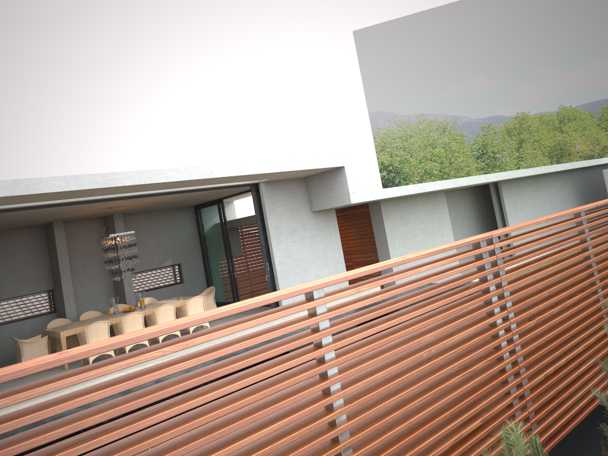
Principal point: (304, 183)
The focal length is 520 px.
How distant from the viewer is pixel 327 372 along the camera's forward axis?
287 centimetres

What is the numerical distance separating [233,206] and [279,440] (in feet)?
50.9

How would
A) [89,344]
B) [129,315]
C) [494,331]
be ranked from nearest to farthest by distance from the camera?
[89,344], [494,331], [129,315]

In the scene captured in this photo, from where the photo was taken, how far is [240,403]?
96.9 inches

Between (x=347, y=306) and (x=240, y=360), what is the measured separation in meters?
0.75

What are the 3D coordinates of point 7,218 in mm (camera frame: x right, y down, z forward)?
(-6111, 706, 10811)

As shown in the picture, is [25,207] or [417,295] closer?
[417,295]

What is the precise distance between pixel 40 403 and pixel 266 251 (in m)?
10.8

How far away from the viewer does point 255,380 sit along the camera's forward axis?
2533 millimetres

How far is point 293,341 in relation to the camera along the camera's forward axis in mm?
2754

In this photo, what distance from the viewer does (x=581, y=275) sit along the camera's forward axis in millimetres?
4986

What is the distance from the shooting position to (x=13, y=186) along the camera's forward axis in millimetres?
7962

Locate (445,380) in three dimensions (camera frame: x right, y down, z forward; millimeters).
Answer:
(947, 1313, 3508)

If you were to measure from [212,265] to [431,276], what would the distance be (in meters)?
13.5

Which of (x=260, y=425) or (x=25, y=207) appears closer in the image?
(x=260, y=425)

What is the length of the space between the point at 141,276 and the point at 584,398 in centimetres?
1317

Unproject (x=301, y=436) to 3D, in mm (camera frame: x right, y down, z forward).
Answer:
(-13, 1274, 2645)

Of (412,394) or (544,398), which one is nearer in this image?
(412,394)

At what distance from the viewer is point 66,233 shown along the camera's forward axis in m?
14.3

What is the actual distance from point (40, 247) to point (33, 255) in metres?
0.26

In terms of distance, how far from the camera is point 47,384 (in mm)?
1970

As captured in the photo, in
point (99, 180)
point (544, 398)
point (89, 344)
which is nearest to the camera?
point (89, 344)

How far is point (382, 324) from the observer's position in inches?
125
